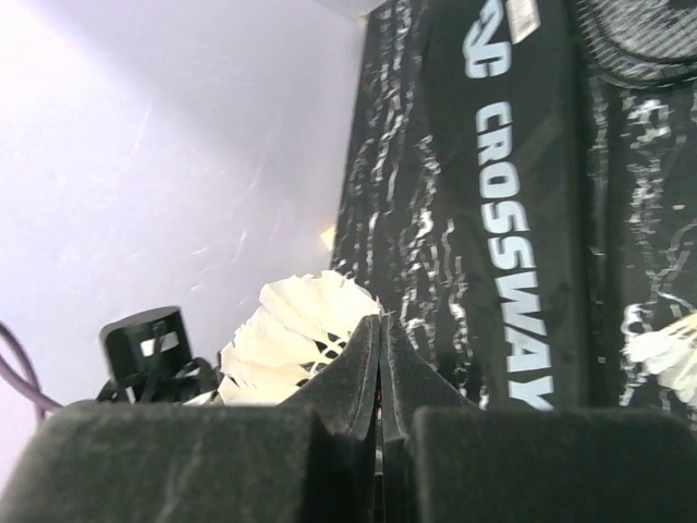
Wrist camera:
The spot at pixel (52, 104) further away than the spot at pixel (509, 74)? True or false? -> true
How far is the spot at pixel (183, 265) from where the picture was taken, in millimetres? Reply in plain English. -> It's 774 millimeters away.
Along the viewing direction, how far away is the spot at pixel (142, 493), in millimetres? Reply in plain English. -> Approximately 31 millimeters.
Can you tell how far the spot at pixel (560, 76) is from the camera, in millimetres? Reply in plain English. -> About 484 millimeters from the camera.
